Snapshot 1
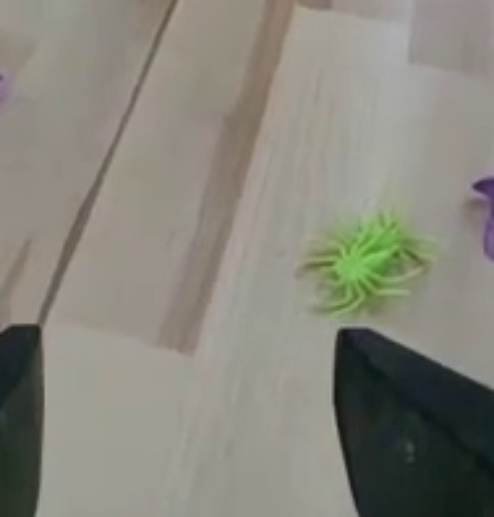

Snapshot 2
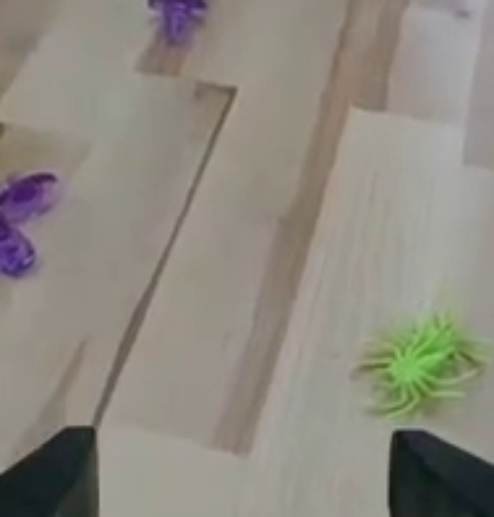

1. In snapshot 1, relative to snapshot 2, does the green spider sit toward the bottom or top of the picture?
top
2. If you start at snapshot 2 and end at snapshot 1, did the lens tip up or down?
down
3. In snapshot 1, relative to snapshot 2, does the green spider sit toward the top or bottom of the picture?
top
